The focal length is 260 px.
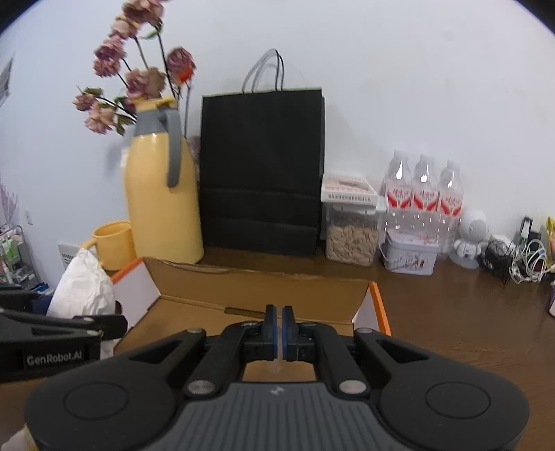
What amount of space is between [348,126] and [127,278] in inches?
20.12

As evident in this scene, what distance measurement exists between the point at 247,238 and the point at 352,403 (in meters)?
0.498

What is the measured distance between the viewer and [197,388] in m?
0.054

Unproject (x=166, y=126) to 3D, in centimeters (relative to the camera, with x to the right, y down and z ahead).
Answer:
(-18.7, -20.7, 36.8)

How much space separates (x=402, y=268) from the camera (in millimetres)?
457

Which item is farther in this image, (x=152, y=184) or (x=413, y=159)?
(x=413, y=159)

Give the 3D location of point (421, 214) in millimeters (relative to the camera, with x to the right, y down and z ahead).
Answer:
(306, -76, 487)

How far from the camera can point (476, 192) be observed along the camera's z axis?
18.55 inches

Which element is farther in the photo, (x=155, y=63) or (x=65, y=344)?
(x=155, y=63)

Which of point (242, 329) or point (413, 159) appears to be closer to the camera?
point (242, 329)

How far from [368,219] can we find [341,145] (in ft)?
0.629

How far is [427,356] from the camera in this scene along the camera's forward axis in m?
0.065

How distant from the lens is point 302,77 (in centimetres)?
47.9

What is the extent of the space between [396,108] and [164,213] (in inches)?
20.31

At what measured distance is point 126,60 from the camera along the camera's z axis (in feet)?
1.712

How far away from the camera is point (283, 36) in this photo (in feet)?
1.443

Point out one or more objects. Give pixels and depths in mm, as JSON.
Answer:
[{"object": "open cardboard box", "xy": [263, 294], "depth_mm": 335}, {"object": "desk", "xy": [451, 322], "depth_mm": 321}]

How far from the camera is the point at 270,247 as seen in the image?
0.531 meters
